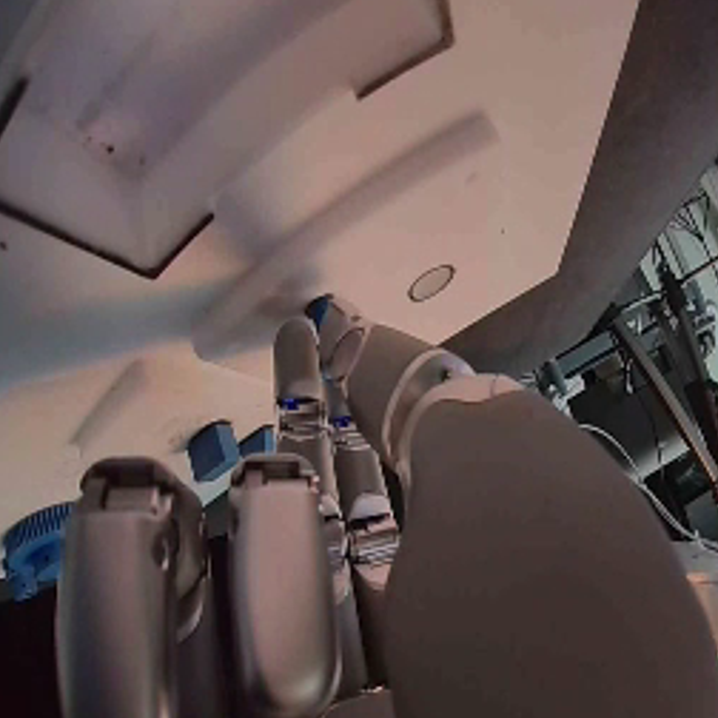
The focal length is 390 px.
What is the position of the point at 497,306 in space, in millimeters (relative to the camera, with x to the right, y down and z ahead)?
(91, -30, 248)

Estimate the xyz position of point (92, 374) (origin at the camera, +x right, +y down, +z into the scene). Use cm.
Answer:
(-8.9, 0.0, 11.5)

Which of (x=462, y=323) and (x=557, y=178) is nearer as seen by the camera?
(x=557, y=178)

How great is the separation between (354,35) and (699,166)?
25.9 centimetres

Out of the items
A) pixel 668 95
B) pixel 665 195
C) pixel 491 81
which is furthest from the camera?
pixel 665 195

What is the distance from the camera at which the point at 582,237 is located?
8.54 inches

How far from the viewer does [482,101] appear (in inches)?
3.89

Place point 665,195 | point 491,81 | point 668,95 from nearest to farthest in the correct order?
1. point 491,81
2. point 668,95
3. point 665,195

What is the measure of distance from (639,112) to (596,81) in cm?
4.6

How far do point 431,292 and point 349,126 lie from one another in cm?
9.8

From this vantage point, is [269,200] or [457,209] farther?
[457,209]

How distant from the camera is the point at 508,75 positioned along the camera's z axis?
3.68 inches

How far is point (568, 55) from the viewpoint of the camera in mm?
92

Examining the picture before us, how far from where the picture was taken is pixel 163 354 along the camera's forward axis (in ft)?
0.42

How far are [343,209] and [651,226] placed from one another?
267mm

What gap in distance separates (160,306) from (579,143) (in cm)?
15.5

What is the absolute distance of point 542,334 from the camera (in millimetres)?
401

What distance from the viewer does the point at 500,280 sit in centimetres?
21.4

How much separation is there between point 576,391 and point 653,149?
1.40m

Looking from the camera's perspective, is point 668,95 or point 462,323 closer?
point 668,95

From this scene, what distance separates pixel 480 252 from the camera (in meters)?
0.17

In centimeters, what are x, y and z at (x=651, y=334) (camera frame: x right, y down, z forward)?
(107.1, -12.2, 117.0)

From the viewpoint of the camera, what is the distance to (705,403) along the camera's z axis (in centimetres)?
50.1
